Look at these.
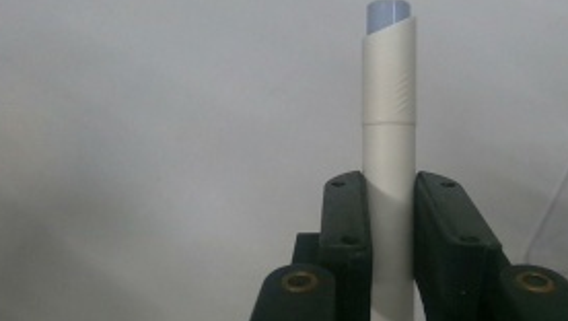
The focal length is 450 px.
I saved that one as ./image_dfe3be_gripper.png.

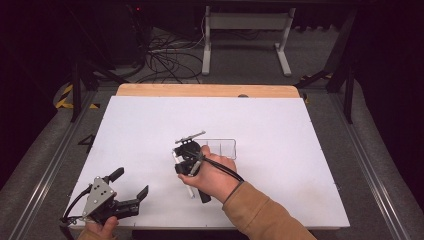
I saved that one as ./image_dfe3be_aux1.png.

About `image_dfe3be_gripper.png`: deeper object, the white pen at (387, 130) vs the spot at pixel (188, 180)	spot at pixel (188, 180)
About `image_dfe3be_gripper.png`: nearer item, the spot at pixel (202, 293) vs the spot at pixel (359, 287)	spot at pixel (359, 287)
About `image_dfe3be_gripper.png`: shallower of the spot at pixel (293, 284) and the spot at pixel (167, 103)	spot at pixel (293, 284)
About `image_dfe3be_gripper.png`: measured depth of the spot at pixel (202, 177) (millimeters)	211
